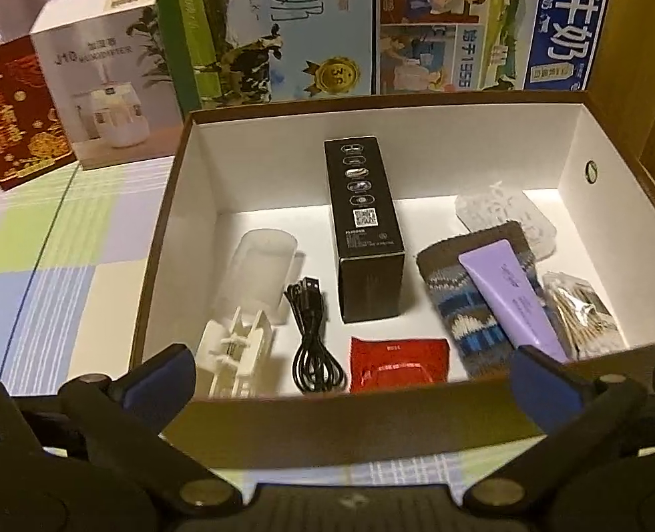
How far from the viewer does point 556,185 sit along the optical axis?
457 mm

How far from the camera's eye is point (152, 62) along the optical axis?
0.44 metres

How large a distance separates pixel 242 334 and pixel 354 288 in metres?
0.09

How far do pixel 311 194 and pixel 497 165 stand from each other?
17.5 centimetres

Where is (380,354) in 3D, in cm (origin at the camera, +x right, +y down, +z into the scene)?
(3.7, 6.2, 34.3)

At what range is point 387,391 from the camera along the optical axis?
22.2 cm

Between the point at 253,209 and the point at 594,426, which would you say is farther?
the point at 253,209

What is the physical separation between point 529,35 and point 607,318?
0.34m

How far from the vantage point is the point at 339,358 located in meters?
0.37

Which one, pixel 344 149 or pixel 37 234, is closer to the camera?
pixel 344 149

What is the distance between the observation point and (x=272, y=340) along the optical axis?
14.87 inches

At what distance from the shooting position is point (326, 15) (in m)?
0.43

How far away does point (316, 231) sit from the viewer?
445mm

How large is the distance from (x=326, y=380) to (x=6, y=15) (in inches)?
58.18

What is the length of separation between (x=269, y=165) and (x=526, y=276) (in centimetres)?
23.2

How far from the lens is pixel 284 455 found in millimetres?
291

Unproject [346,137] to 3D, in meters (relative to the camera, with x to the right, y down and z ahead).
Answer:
(0.016, -0.106, 0.403)

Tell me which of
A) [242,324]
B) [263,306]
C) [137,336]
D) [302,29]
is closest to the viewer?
[137,336]

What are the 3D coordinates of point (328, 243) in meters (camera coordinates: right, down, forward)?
(0.001, -0.020, 0.436)

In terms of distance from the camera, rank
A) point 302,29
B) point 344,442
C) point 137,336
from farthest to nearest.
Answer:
point 302,29
point 344,442
point 137,336

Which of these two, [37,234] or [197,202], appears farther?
[37,234]

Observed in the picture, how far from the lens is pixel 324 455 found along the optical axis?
0.29 m

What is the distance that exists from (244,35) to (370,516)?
0.46 metres
